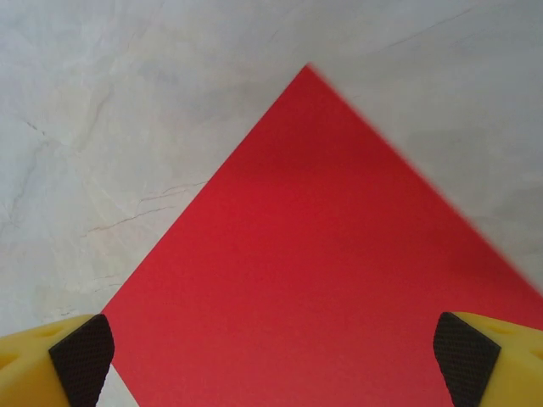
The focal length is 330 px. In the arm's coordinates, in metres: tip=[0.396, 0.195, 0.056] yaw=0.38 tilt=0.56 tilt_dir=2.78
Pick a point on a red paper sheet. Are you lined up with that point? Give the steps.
Red paper sheet: at (297, 288)
Going straight down, the gripper lands at: (318, 284)
Error right in the image ≈ -0.009 m
Error up in the image ≈ -0.003 m
Image right, in the arm's axes = (cos(yaw), sin(yaw)) = (cos(0.38), sin(0.38)) = (0.929, 0.371)
Image up, in the arm's axes = (-sin(yaw), cos(yaw)) = (-0.371, 0.929)
Move = error right × image right + error up × image up = -0.009 × (0.929, 0.371) + (-0.003) × (-0.371, 0.929) = (-0.007, -0.006) m
Goal = tip + move = (0.396, 0.195) + (-0.007, -0.006) = (0.389, 0.189) m
Length of the move = √((-0.007)² + (-0.006)²) = 0.009 m
Lined up (within 0.02 m)? 0.009 < 0.02, so yes
